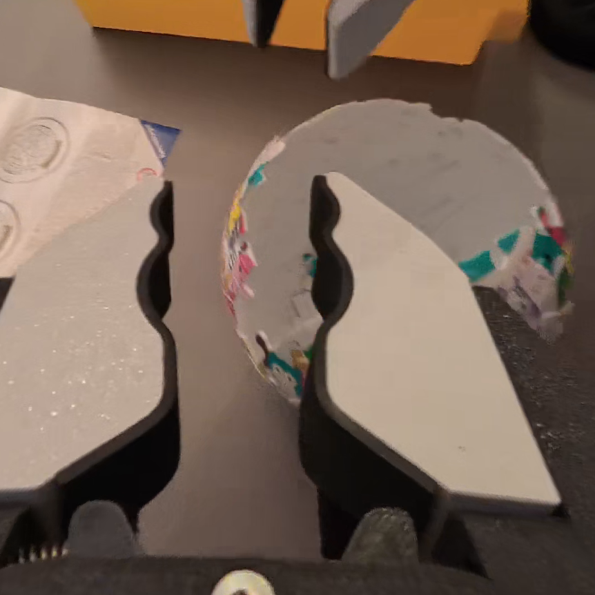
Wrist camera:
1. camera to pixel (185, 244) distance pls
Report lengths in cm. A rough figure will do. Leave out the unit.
31
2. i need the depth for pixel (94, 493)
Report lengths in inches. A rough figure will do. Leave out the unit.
3
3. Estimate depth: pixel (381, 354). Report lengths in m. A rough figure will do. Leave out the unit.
0.08
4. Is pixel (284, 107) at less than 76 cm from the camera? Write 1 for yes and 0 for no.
1
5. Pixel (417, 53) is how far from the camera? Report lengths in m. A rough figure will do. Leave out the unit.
0.34
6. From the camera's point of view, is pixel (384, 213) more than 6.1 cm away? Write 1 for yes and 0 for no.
1
